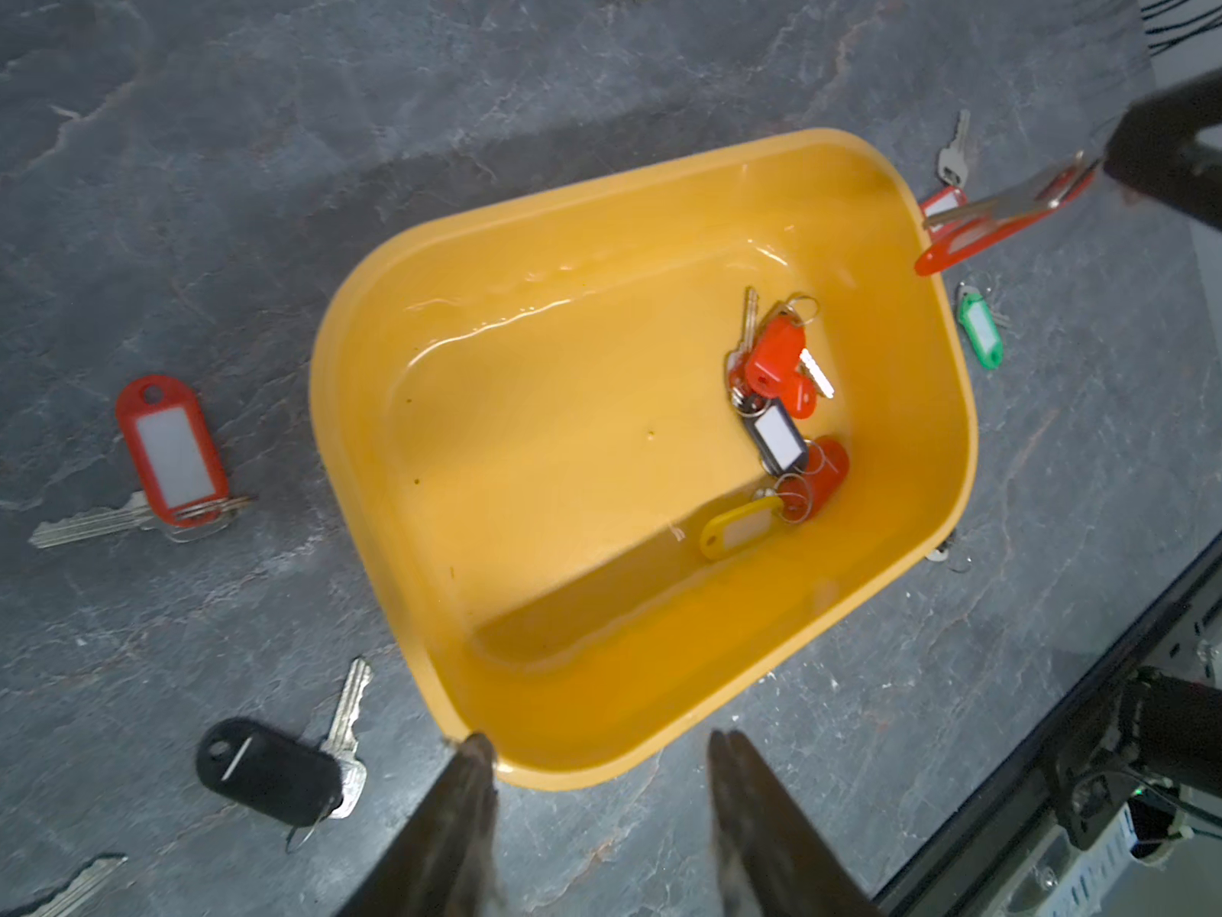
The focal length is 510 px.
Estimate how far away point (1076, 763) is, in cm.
33.4
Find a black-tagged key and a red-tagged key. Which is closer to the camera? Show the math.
Black-tagged key: pixel (283, 778), depth ≈ 17.9 cm
Red-tagged key: pixel (772, 361), depth ≈ 25.0 cm
Compare the depths: 17.9 < 25.0
Closer: black-tagged key
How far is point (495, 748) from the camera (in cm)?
14.7
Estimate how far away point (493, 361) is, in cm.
21.0
